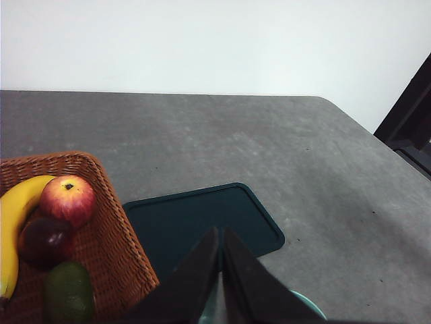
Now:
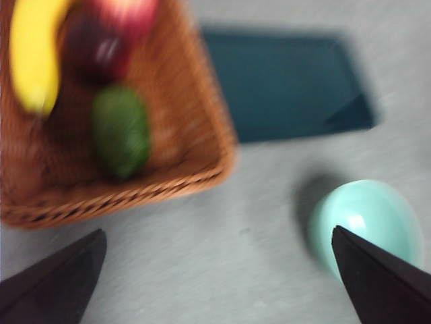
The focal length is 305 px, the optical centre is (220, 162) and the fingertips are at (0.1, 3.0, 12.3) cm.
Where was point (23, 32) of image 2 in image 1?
out of view
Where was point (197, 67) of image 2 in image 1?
[126, 235]
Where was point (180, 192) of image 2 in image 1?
out of view
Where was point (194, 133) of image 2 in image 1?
[129, 288]
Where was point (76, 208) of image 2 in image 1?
out of view
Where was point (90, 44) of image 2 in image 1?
[40, 241]
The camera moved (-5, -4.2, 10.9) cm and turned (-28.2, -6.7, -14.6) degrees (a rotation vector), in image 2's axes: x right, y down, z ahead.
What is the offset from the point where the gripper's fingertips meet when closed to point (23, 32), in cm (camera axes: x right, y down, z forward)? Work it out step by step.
In image 1: out of view, so can't triangulate
Depth ≈ 26.9 cm
Right of the camera = (x - centre x) · depth / focal length = (23 - 220) · 26.9 / 305 = -17.4 cm
Down from the camera = (y - centre y) · depth / focal length = (32 - 162) · 26.9 / 305 = -11.5 cm
From the fingertips = (right, down, depth) - fingertips = (-17.4, -11.5, 26.9) - (0.1, 3.0, 12.3) = (-17.5, -14.5, 14.6) cm
Is that point where the fingertips would close? no
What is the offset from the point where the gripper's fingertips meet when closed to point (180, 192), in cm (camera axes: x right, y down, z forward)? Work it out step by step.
In image 1: out of view, so can't triangulate
Depth ≈ 25.8 cm
Right of the camera = (x - centre x) · depth / focal length = (180 - 220) · 25.8 / 305 = -3.4 cm
Down from the camera = (y - centre y) · depth / focal length = (192 - 162) · 25.8 / 305 = 2.5 cm
From the fingertips = (right, down, depth) - fingertips = (-3.4, 2.5, 25.8) - (0.1, 3.0, 12.3) = (-3.5, -0.5, 13.5) cm
Is that point where the fingertips would close? no
